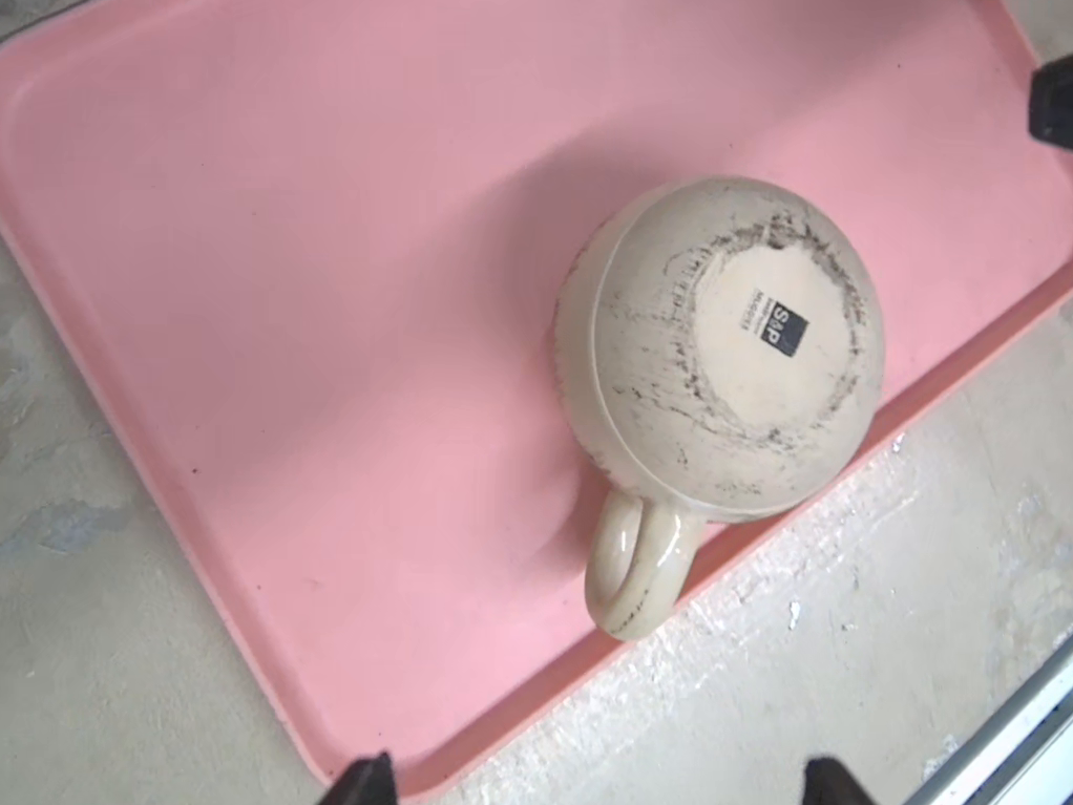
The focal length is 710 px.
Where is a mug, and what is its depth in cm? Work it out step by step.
Location: (720, 342)
Endpoints: (570, 422), (883, 382)
Size in pixels = √((883 − 570)² + (422 − 382)²) = 316 px
Actual size ≈ 8.9 cm
Distance from the camera = focal length × actual size / size in pixels = 710 × 8.9 / 316 = 20.0 cm
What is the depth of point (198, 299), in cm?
24.1
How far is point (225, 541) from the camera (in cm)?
23.4
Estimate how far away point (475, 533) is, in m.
0.251
